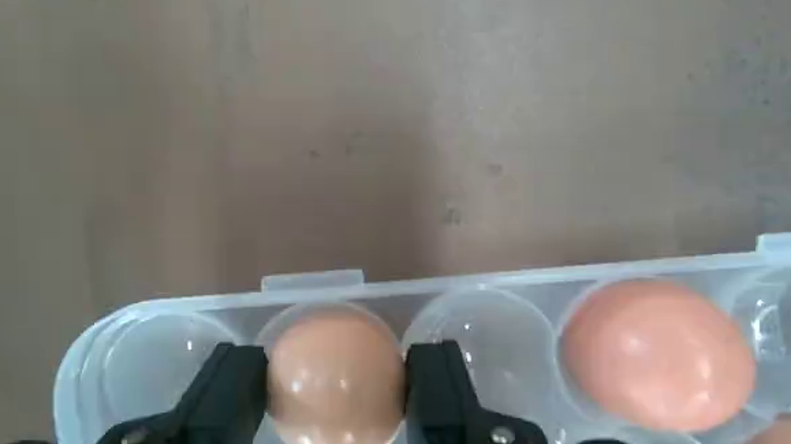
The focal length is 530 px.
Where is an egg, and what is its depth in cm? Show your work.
Position in the image: (650, 350)
Endpoints: (628, 420), (692, 291)
Apparent size = √((692 − 628)² + (420 − 291)²) = 144 px
Physical size ≈ 4.0 cm
Depth = focal length × physical size / apparent size = 530 × 4.0 / 144 = 14.7 cm
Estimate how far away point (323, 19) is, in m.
0.18
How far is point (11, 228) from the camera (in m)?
0.19
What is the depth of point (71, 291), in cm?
19.5
